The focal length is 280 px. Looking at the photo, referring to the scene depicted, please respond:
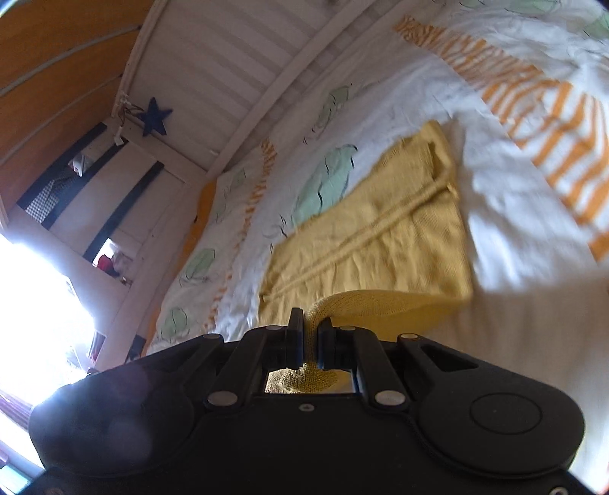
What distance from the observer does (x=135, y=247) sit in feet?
3.645

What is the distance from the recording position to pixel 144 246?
1.136 m

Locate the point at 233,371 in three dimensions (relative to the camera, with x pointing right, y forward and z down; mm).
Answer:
(-20, 67, 31)

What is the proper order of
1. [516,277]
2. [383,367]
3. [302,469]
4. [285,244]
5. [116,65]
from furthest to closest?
[116,65] → [285,244] → [516,277] → [383,367] → [302,469]

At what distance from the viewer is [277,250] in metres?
0.578

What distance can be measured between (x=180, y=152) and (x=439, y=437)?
5.576ft

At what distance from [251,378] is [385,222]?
28.4cm

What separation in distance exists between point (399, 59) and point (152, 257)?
1204 mm

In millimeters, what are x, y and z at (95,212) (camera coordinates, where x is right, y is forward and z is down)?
(-961, 1001, -172)

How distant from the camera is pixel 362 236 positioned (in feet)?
1.136

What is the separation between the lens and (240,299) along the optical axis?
61.2 centimetres

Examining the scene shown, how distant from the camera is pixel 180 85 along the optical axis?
1.135 meters

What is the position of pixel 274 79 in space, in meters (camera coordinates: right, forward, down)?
(-0.156, 1.095, -0.763)

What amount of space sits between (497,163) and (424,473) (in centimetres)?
27.8

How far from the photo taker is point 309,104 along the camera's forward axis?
1055 mm

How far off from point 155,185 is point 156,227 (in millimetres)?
251

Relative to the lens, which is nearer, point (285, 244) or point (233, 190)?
point (285, 244)

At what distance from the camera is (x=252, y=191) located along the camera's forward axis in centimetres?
110.3

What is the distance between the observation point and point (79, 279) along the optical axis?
0.841m

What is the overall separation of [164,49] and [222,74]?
13.83 inches

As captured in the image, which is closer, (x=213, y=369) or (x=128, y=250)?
(x=213, y=369)

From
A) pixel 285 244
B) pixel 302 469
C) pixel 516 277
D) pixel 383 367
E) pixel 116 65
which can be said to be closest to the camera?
pixel 302 469

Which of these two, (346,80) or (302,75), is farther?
(302,75)
